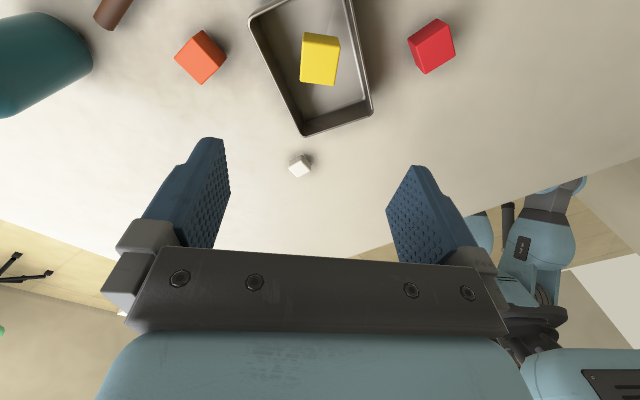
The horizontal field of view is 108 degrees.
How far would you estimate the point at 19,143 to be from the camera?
1.198 feet

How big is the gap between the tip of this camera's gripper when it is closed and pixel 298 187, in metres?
0.318

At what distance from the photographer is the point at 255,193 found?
45.5cm

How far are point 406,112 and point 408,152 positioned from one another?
0.241ft

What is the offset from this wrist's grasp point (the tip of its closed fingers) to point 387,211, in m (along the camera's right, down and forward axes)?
(0.044, 0.018, 0.016)

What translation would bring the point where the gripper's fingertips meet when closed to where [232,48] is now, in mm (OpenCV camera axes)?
(-102, -168, 147)

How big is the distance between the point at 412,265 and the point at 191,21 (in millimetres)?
332

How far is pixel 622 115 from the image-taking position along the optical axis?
1.153 feet

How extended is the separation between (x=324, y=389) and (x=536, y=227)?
1075mm

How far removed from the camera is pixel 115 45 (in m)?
0.274

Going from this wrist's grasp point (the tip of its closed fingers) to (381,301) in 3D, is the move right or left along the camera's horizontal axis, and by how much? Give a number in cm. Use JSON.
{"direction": "right", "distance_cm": 1.8}

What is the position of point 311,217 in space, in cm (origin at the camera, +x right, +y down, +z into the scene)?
(-1.9, 3.8, 51.3)

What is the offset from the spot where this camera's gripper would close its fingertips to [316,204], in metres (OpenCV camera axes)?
(-0.005, 0.021, 0.351)

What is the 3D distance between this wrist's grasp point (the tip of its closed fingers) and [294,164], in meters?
0.259

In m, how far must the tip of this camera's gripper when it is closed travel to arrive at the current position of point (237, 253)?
0.074

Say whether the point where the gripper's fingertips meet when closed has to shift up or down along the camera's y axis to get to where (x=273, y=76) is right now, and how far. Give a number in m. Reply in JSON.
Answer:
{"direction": "up", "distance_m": 0.125}

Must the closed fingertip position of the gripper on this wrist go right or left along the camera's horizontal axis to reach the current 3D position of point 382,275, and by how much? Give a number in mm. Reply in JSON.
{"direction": "right", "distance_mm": 20}

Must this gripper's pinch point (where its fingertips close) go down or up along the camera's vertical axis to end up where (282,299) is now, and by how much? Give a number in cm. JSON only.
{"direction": "down", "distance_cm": 3.6}

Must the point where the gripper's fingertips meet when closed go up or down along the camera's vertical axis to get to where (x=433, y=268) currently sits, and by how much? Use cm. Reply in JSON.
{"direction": "down", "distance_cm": 3.3}

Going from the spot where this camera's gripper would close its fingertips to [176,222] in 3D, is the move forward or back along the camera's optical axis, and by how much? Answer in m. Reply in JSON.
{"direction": "back", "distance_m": 0.055}
